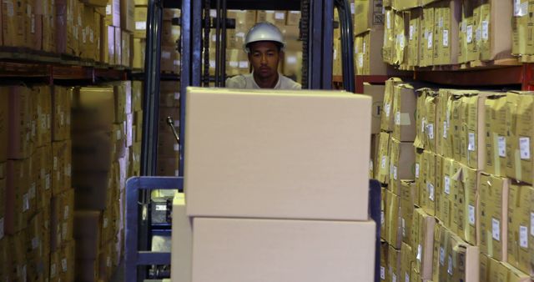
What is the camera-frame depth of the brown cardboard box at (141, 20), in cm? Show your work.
Edges: (140, 6), (140, 38)
Real size parallel to the image plane ~ 35.3 cm
Size in the image = 38 - 6 = 32 px
Focal length ~ 920 px
Depth = focal length * real size / size in the image = 920 * 35.3 / 32 = 1014.9 cm
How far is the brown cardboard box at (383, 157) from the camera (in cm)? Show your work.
Edges: (385, 131), (380, 182)
Real size parallel to the image plane ~ 38.0 cm
Size in the image = sqrt((385 - 380)**2 + (182 - 131)**2) = 51 px
Depth = focal length * real size / size in the image = 920 * 38.0 / 51 = 685.5 cm
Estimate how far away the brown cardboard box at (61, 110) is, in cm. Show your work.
Edges: (61, 86), (61, 140)
Real size parallel to the image plane ~ 39.0 cm
Size in the image = 140 - 86 = 54 px
Depth = focal length * real size / size in the image = 920 * 39.0 / 54 = 664.4 cm
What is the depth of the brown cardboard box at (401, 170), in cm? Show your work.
Edges: (402, 141), (399, 195)
Real size parallel to the image plane ~ 36.9 cm
Size in the image = sqrt((402 - 399)**2 + (195 - 141)**2) = 54 px
Depth = focal length * real size / size in the image = 920 * 36.9 / 54 = 628.7 cm
